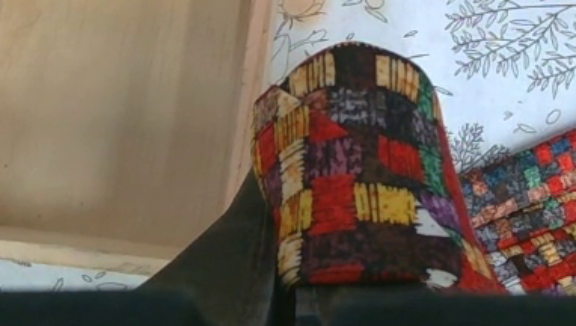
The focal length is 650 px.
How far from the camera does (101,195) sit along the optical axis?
0.834 feet

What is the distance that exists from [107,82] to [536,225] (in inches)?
6.96

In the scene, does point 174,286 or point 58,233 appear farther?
point 58,233

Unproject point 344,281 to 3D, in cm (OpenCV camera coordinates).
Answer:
(0.7, 1.4, 8.2)

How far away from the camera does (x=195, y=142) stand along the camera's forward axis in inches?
10.06

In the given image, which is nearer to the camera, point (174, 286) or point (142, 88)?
point (174, 286)

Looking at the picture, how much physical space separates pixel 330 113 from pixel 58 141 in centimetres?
19.0

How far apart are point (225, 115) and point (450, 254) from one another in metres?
0.18

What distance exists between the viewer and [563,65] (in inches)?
10.25

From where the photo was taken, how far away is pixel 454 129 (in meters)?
0.26

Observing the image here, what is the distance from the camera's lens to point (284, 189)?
0.09m

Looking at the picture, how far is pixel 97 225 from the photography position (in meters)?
0.25

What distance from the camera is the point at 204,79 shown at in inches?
10.11

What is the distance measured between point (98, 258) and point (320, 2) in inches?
5.18

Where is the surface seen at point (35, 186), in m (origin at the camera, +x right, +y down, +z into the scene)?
(-0.098, 0.009, 0.255)

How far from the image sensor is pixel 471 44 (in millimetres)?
261

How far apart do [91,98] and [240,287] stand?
0.20 metres

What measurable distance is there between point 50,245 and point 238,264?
0.14 m

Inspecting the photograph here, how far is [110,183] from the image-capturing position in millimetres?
255

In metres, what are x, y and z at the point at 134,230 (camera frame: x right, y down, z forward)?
(-0.058, 0.025, 0.253)
